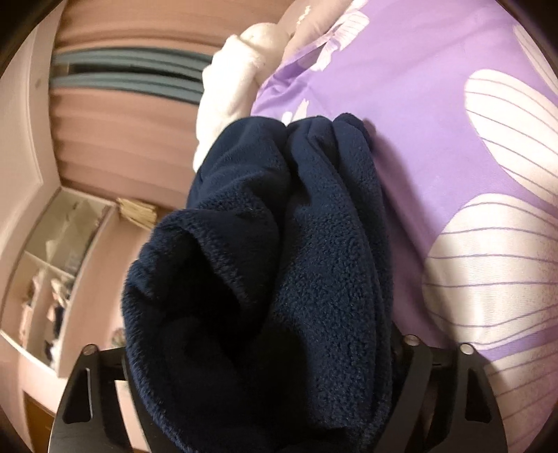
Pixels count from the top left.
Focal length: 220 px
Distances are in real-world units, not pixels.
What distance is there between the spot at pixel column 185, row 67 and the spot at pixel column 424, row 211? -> 137.1 cm
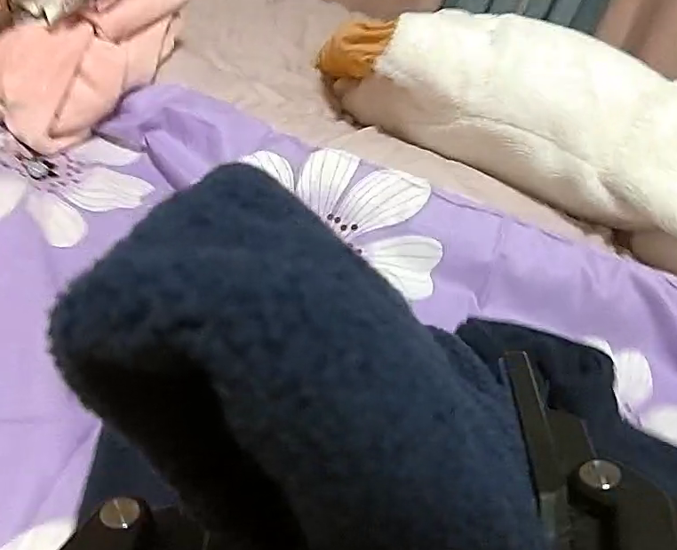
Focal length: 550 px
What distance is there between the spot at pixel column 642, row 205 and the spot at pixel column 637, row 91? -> 13.5 cm
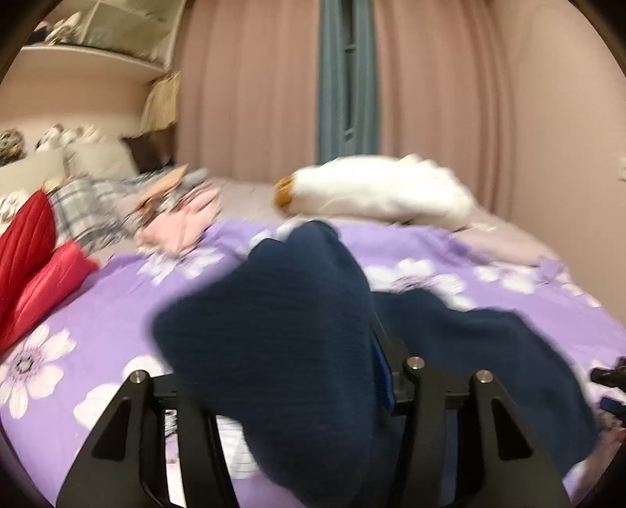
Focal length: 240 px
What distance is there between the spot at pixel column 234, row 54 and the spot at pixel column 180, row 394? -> 179.2 cm
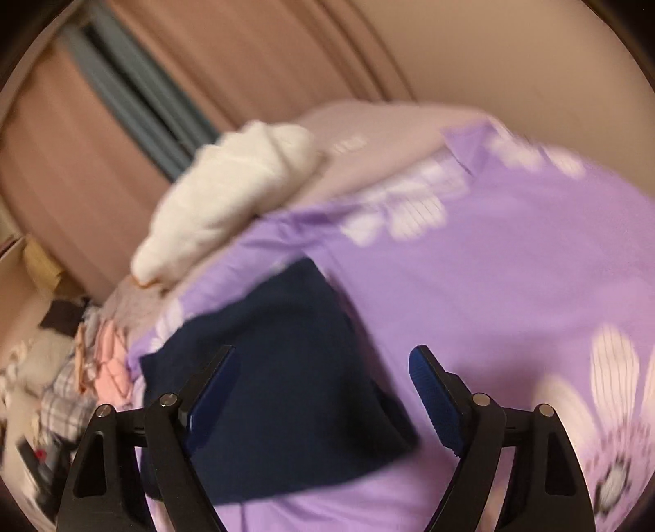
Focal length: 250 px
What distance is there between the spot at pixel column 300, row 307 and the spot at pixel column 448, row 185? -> 27.5 cm
